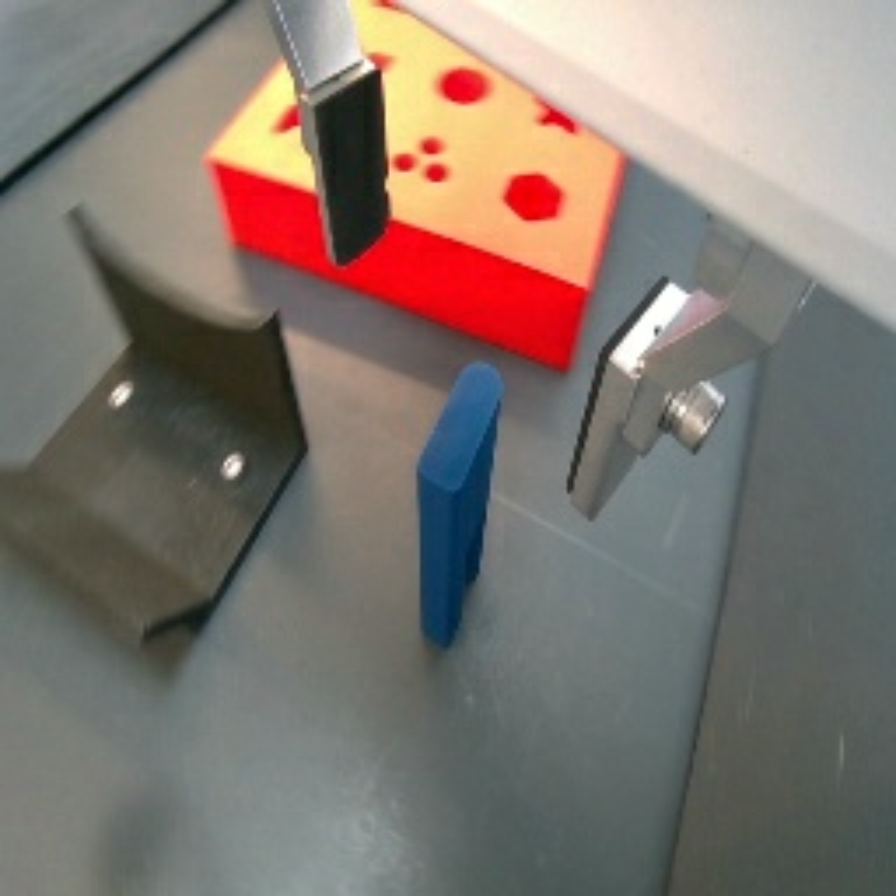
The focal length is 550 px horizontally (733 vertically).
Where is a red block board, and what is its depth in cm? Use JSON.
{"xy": [435, 271], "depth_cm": 30.7}
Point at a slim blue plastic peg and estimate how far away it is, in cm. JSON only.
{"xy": [456, 509], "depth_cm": 17.0}
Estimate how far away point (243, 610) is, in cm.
25.1
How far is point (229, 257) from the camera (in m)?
0.355
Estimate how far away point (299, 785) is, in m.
0.219
